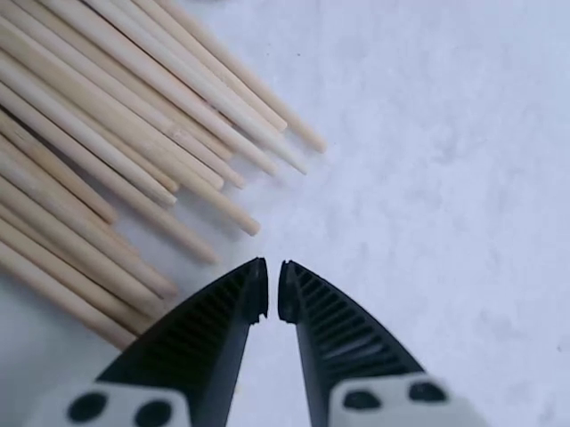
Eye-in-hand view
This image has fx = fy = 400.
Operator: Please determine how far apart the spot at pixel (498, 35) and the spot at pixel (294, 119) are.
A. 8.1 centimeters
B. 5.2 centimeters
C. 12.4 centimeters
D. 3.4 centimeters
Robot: C. 12.4 centimeters
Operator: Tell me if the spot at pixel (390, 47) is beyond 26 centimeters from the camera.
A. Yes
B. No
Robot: B. No
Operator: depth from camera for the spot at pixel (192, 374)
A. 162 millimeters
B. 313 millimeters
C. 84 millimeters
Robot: C. 84 millimeters
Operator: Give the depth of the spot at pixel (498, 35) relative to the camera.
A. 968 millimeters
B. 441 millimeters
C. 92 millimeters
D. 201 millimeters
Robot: D. 201 millimeters
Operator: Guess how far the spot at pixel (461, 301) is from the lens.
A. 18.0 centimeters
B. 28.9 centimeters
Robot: A. 18.0 centimeters
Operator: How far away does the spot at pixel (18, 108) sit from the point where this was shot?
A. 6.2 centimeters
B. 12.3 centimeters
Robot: B. 12.3 centimeters
